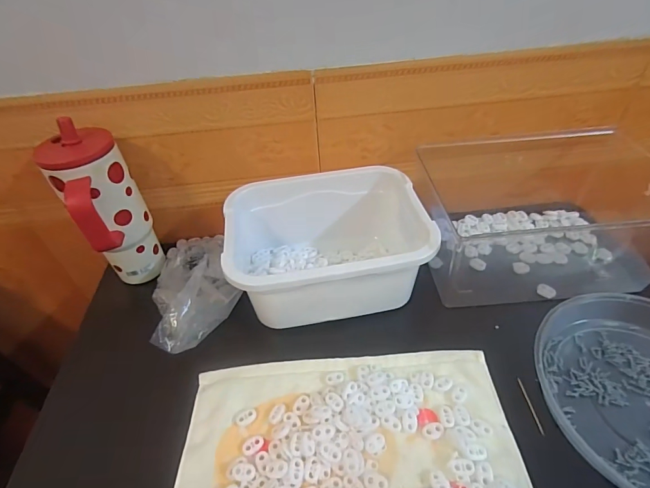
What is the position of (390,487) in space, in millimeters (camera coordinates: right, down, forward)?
(62, 230, 346)

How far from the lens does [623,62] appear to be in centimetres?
49.5

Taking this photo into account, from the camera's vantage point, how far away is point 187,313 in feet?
1.317

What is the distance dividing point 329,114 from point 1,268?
0.620 meters

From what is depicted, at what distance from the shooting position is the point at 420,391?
1.328 feet

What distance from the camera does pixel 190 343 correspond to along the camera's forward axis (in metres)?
0.404

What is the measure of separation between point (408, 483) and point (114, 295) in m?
0.502

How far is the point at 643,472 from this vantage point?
34.6 cm

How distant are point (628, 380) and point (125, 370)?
2.313 feet

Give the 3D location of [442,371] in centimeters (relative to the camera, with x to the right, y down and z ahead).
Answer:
(13.5, 14.7, 42.1)

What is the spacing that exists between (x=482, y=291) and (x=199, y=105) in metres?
0.457

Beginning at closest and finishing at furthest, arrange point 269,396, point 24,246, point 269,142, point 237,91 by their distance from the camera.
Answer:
point 269,396, point 237,91, point 269,142, point 24,246

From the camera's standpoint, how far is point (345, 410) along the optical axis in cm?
38.5

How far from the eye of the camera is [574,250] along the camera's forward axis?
0.554 metres

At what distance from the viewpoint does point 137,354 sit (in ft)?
2.068

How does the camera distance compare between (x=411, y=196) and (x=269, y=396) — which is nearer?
(x=269, y=396)

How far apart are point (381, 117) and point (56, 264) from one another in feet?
1.980

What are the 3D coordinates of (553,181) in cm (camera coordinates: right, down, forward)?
(38.9, -10.7, 62.3)

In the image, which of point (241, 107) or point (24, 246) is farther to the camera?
point (24, 246)

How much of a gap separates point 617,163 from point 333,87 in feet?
1.520

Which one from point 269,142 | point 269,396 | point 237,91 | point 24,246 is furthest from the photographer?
point 24,246

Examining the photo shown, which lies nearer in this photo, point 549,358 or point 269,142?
point 549,358

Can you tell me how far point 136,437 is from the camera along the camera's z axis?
2.045 ft
